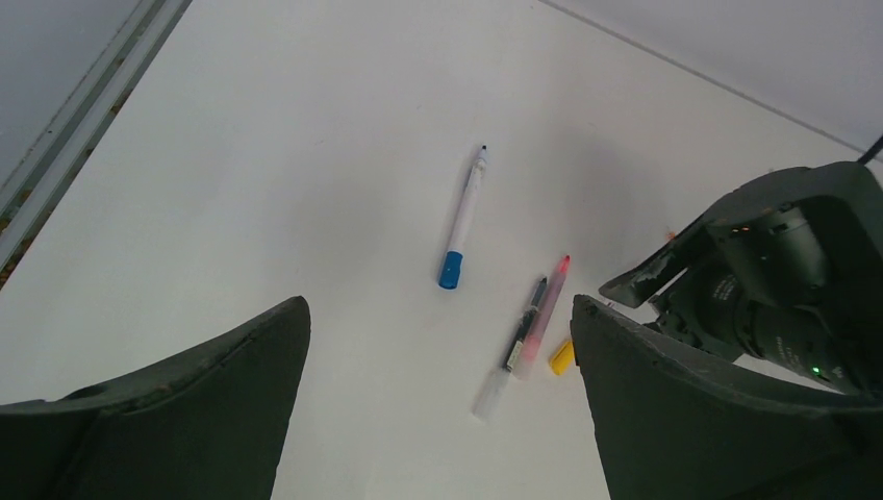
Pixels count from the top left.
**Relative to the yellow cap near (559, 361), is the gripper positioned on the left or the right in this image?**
left

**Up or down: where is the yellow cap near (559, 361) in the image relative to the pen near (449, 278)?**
down

